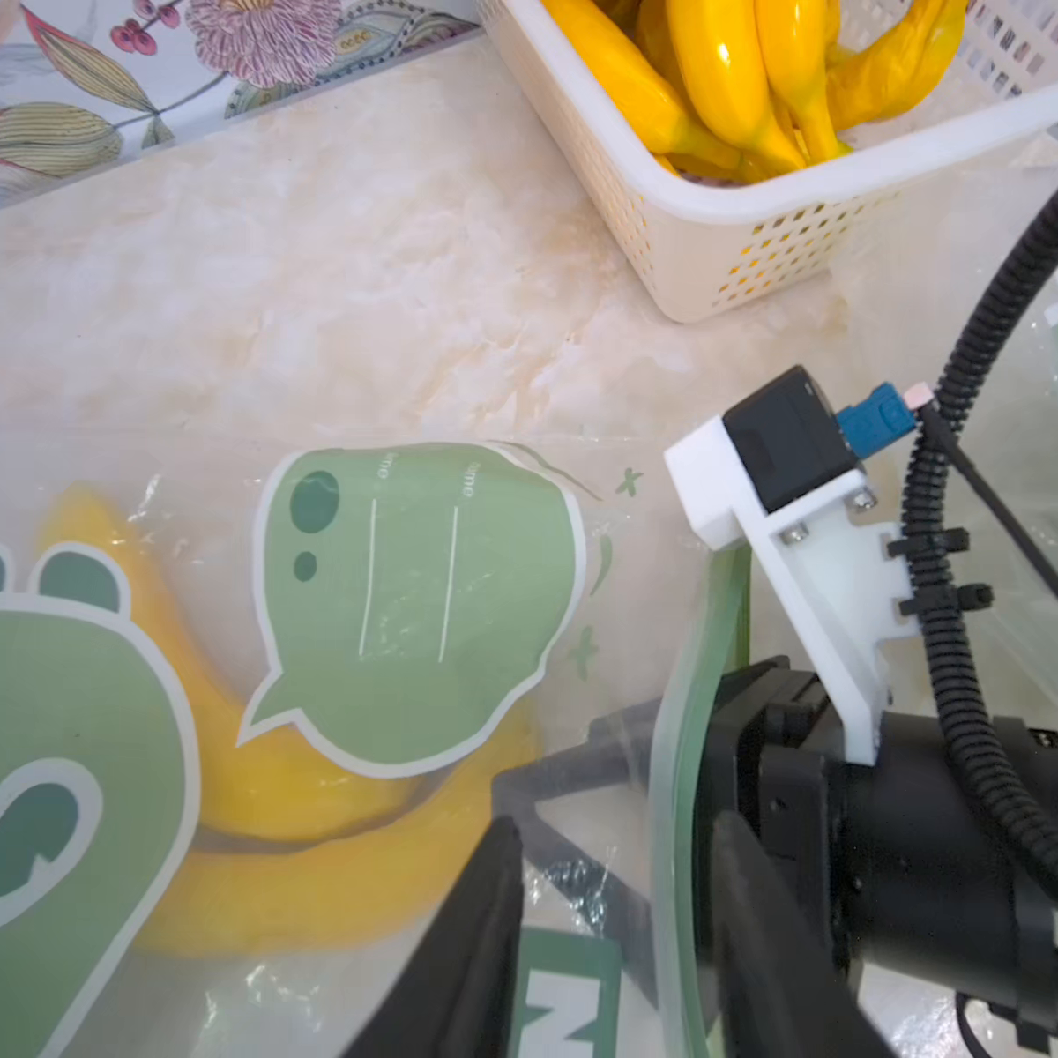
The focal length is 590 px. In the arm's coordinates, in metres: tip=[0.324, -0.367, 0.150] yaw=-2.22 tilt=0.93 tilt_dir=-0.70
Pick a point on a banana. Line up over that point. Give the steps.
Banana: pixel (321, 880)
Spot straight below the gripper: (593, 837)
Error right in the image ≈ -0.095 m
Error up in the image ≈ -0.013 m
Image right, in the arm's axes = (cos(yaw), sin(yaw)) = (cos(-2.22), sin(-2.22)) = (-0.605, -0.797)
Image up, in the arm's axes = (-sin(yaw), cos(yaw)) = (0.797, -0.605)
Move = error right × image right + error up × image up = -0.095 × (-0.605, -0.797) + (-0.013) × (0.797, -0.605) = (0.047, 0.084) m
Goal = tip + move = (0.324, -0.367) + (0.047, 0.084) = (0.371, -0.283) m
Length of the move = √(0.047² + 0.084²) = 0.096 m
Lined up to begin with (within 0.02 m)? 0.096 ≥ 0.02, so no
